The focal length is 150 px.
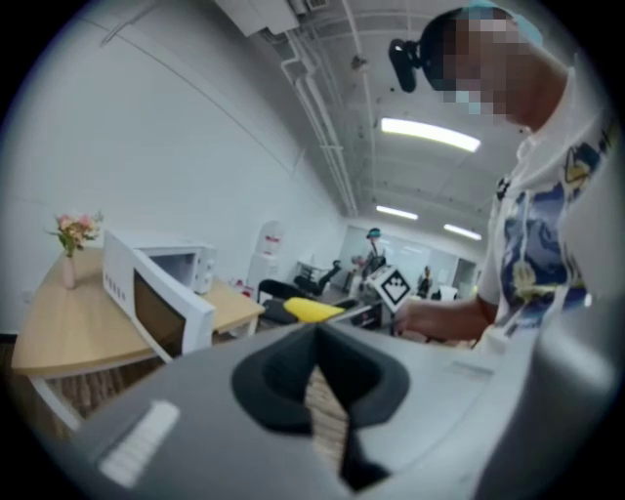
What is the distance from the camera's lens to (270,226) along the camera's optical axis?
205.5cm

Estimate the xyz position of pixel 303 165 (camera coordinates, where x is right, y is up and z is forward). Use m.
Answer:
(-0.197, 1.599, 2.535)

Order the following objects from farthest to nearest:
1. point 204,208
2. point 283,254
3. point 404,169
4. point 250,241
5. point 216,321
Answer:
point 404,169, point 283,254, point 250,241, point 204,208, point 216,321

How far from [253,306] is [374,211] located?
6.06 m

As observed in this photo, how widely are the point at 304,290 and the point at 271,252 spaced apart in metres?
1.31

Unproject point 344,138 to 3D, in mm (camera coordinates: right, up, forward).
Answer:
(567, 2093, 2320)

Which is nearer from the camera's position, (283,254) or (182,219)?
(182,219)

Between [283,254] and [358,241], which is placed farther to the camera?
[358,241]

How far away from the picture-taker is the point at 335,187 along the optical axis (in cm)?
441.0

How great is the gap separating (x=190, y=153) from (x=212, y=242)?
34.35 inches

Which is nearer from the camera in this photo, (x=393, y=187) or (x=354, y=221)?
(x=393, y=187)

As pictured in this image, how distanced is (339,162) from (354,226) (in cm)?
370.4

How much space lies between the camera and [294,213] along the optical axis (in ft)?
8.99

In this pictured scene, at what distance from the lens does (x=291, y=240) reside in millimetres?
2912

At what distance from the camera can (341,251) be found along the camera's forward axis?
19.912ft

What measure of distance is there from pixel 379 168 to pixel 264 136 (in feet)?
12.17

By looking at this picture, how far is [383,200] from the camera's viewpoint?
5444mm

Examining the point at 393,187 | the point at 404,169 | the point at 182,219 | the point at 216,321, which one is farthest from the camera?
the point at 393,187

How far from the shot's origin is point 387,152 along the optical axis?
3.12 m

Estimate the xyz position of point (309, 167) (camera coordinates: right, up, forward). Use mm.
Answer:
(-94, 1692, 2760)

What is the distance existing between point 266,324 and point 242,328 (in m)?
1.18

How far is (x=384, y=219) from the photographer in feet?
18.33

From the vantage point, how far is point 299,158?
2346 mm
